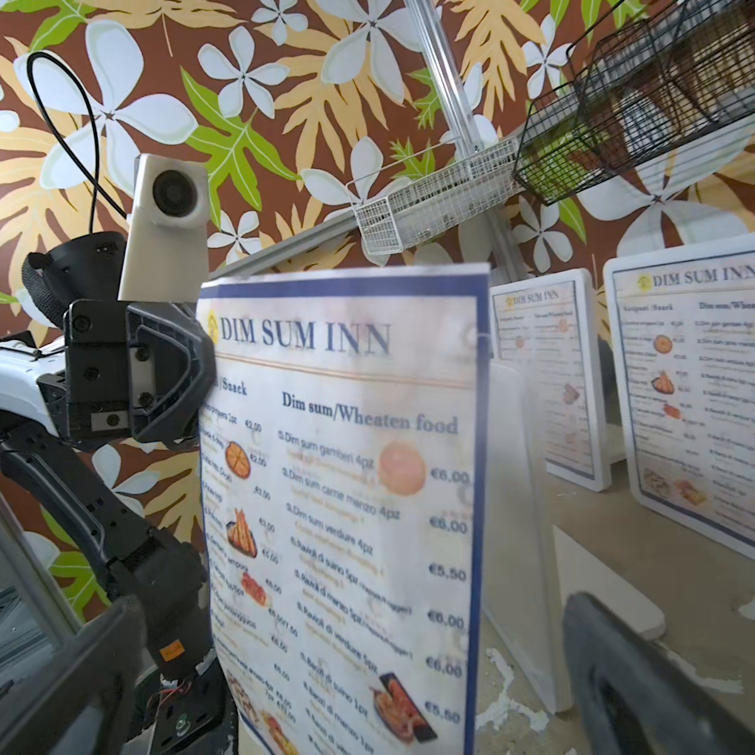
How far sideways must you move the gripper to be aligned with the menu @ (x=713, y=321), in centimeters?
Around 25.5 cm right.
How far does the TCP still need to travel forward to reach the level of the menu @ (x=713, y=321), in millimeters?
About 226 mm, forward only.
